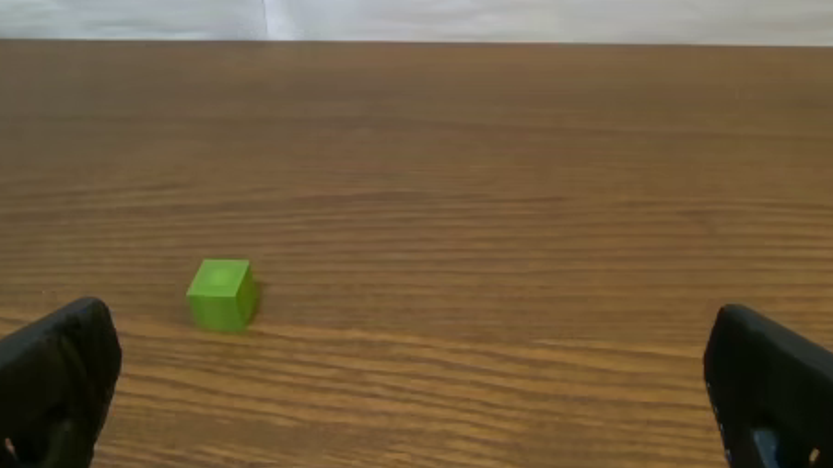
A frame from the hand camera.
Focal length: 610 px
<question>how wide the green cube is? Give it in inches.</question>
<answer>1.4</answer>
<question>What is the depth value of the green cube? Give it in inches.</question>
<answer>12.2</answer>
